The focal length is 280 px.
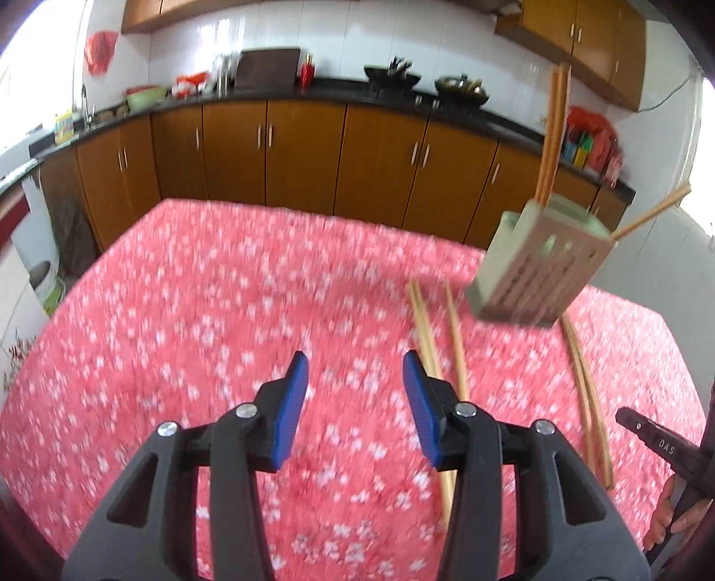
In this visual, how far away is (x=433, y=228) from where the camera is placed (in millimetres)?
1414

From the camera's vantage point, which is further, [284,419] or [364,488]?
[364,488]

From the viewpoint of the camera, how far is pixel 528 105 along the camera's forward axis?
1258 millimetres

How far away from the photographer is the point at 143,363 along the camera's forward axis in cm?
17.3

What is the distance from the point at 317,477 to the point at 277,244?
253mm

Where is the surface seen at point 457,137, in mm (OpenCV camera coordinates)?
(466, -710, 1065)

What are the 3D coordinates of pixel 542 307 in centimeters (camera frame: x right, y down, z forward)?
(20.8, 1.7, 25.6)

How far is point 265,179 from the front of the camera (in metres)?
1.264

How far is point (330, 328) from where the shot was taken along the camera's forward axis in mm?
237

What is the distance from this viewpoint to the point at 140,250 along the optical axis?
0.889ft

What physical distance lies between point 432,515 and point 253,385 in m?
0.158

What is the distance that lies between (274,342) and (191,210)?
0.278 meters

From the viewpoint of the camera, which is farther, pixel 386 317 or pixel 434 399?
pixel 386 317

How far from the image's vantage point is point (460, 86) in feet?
3.354

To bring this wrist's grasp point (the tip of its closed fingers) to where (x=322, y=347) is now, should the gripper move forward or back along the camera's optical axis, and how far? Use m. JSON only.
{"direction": "forward", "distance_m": 0.091}

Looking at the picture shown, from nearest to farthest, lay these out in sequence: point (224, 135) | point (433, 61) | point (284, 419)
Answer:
point (284, 419)
point (224, 135)
point (433, 61)

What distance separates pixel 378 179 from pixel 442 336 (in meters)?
1.158

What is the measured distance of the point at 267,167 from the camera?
1.217 metres

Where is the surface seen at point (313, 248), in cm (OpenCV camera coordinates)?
(-5.0, -5.1, 31.8)

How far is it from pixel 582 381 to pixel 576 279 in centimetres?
11.5

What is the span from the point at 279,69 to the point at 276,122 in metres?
0.600

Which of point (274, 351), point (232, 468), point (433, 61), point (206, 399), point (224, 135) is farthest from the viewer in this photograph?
point (433, 61)

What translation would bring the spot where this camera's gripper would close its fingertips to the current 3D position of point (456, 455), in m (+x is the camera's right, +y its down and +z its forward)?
(0.028, 0.010, -0.068)

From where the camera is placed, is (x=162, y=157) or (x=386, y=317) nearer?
(x=386, y=317)

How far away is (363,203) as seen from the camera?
4.393 feet

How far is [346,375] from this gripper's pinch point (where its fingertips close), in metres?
0.081

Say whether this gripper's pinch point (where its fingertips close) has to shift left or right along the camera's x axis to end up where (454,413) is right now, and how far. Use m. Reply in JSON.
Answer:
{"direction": "right", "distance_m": 0.030}
